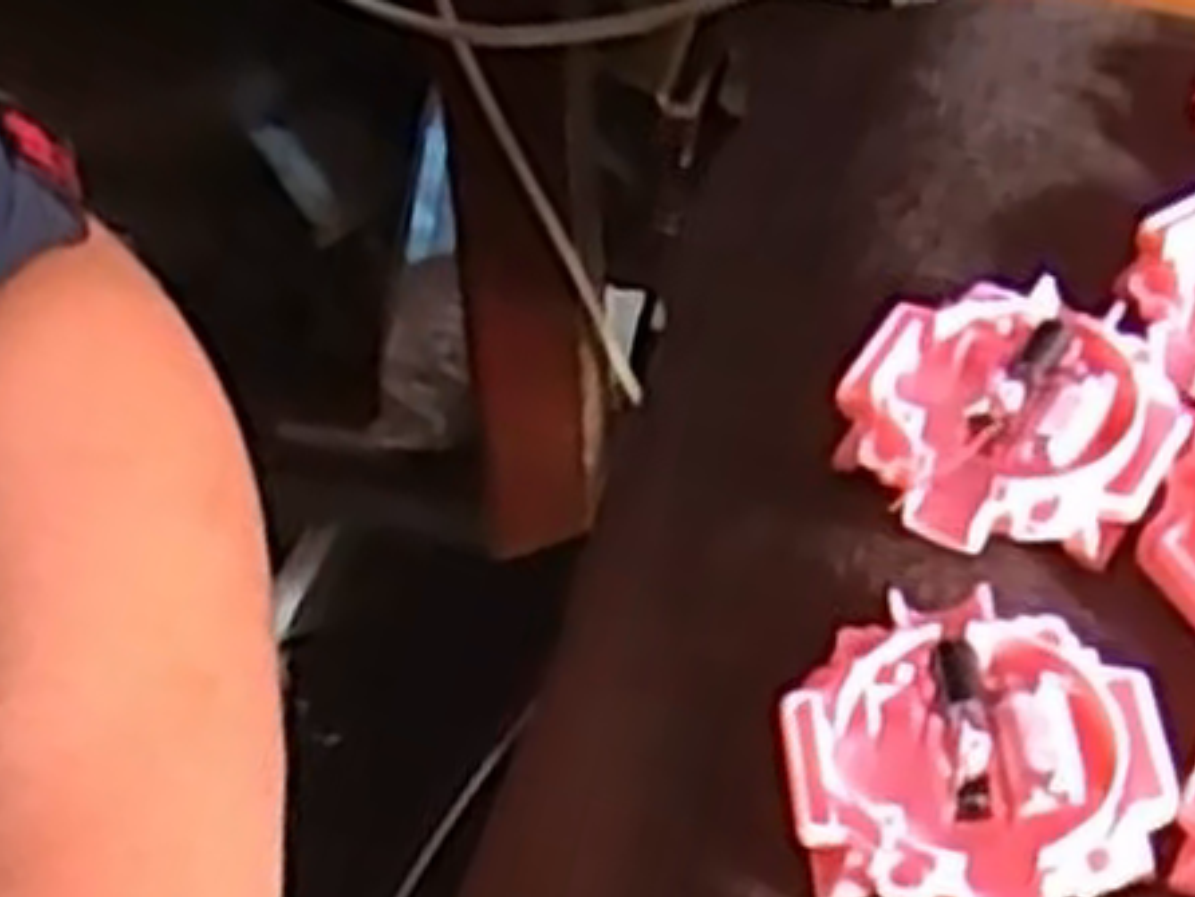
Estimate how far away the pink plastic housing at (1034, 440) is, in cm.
34.4
